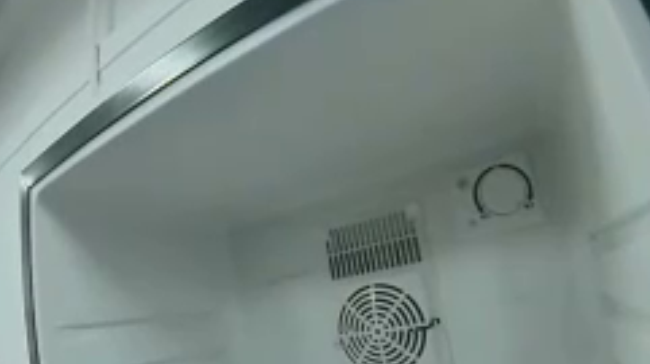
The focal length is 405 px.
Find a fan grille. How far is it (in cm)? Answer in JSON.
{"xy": [384, 330], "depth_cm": 33.4}
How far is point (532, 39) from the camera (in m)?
0.166
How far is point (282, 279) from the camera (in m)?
0.404
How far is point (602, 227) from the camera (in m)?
0.193
